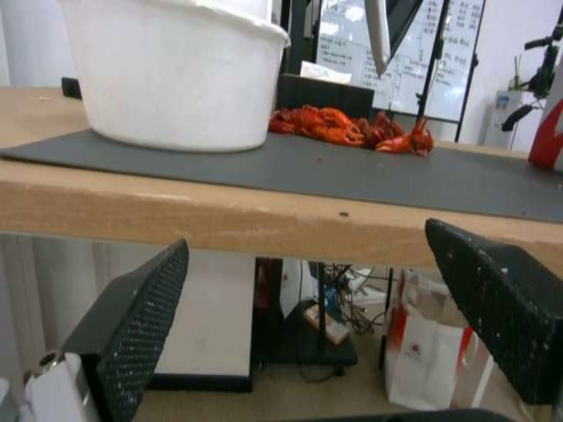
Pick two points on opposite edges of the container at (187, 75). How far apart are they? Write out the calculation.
Actual size ≈ 18.2 cm
Edge pixels: (78, 75), (277, 75)
Size in pixels = 277 − 78 = 199 px
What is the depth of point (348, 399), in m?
1.081
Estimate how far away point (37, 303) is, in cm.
78.0
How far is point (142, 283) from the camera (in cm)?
8.8
